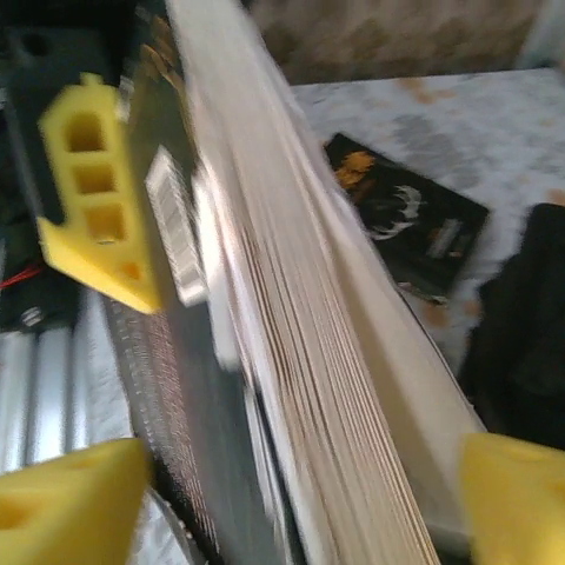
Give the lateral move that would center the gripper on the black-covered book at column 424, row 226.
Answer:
I'd say 13.8 centimeters to the right.
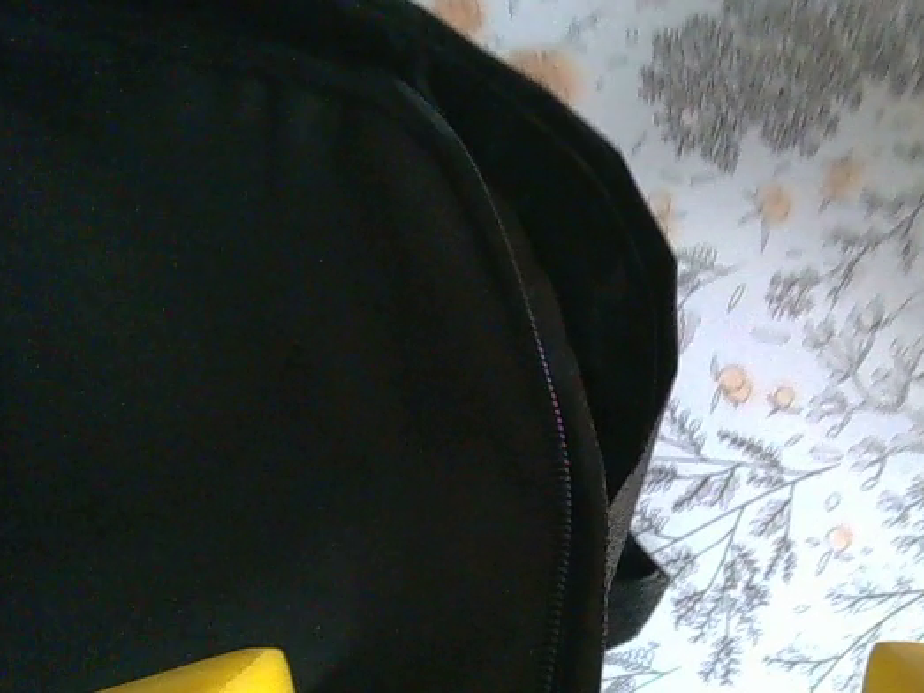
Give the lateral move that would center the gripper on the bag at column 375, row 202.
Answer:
I'd say 4.6 centimeters to the left.
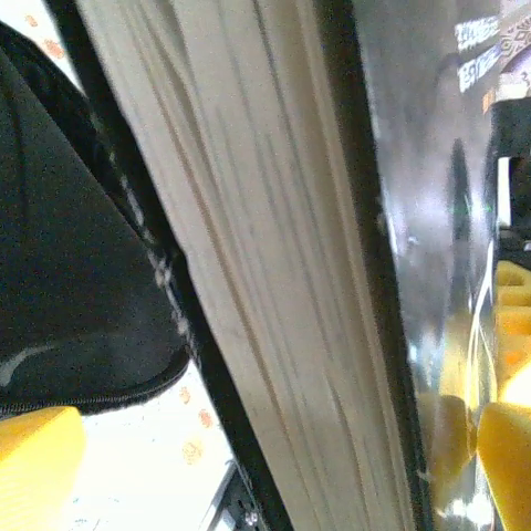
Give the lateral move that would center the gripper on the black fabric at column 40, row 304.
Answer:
I'd say 12.2 centimeters to the left.
